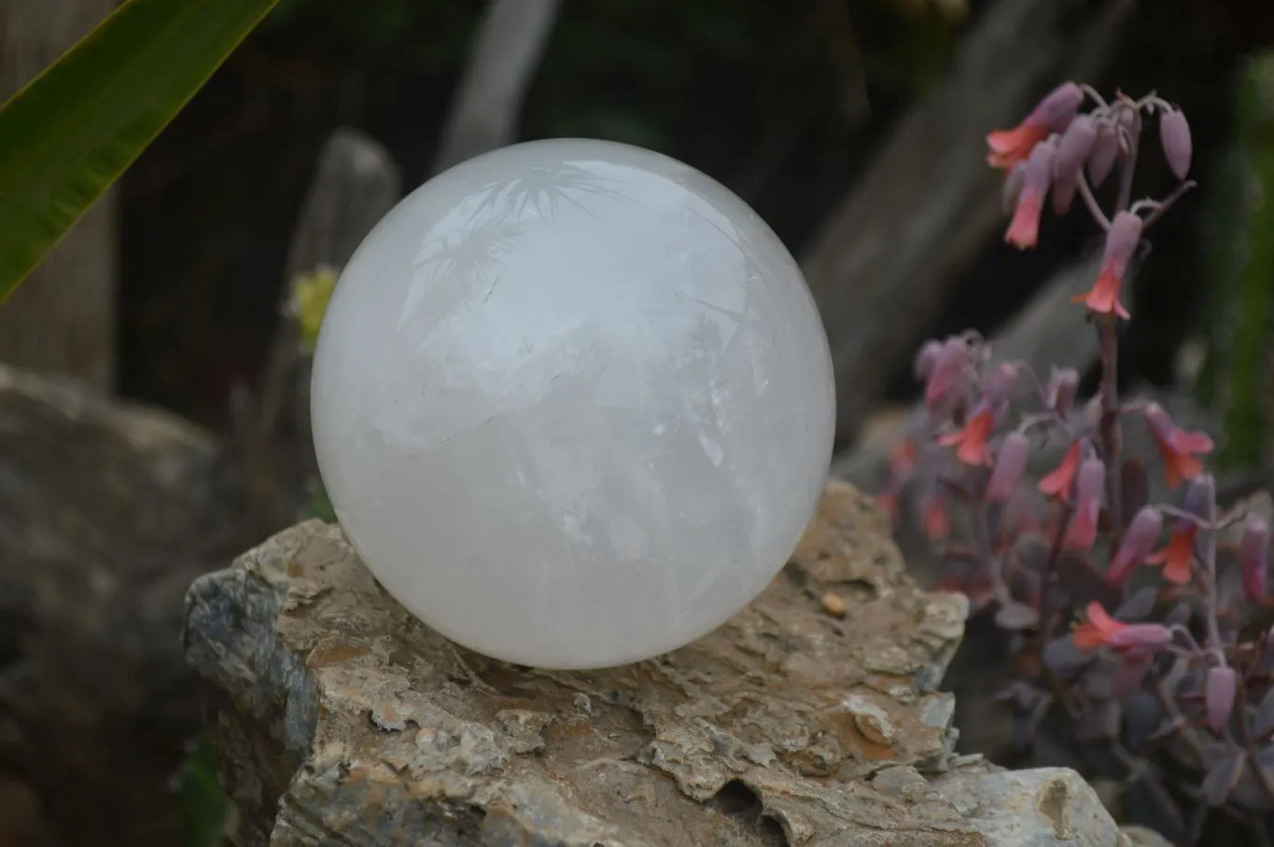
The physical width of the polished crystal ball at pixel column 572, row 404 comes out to 9 centimeters.
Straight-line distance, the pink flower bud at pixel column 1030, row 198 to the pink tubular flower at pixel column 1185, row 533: 8 centimeters.
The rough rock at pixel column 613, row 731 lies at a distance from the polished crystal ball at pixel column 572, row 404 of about 7 centimeters.
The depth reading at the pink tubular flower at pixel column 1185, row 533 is 38 centimeters.
